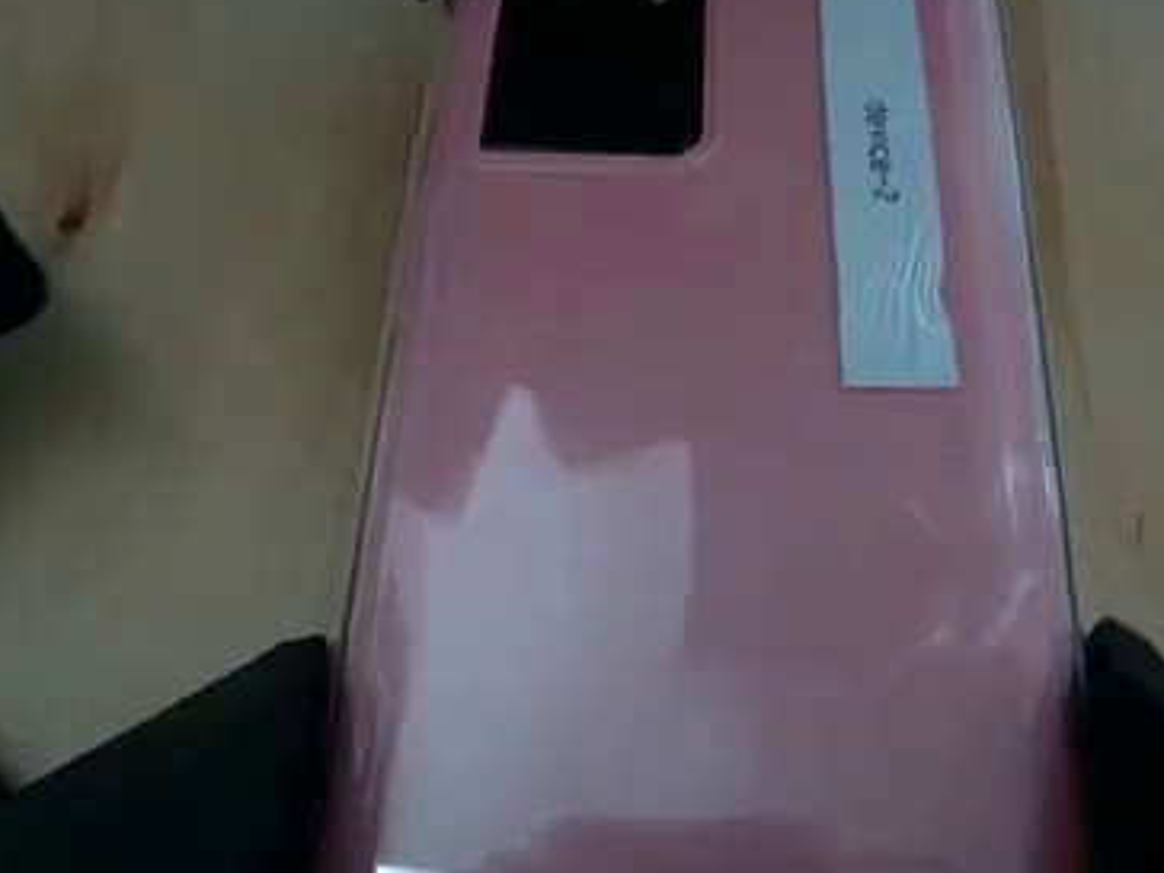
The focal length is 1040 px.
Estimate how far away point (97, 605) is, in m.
0.119
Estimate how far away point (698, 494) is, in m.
0.104
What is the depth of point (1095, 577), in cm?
10.8
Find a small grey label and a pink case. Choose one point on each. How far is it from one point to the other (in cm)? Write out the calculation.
Small grey label: pixel (896, 350), depth ≈ 10.9 cm
Pink case: pixel (705, 861), depth ≈ 9.2 cm
Difference across the image ≈ 5.3 cm
Depth difference = 10.9 - 9.2 = 1.7 cm
Straight-line distance = √(difference across the image² + depth difference²) = √(5.3² + 1.7²) = 5.6 cm
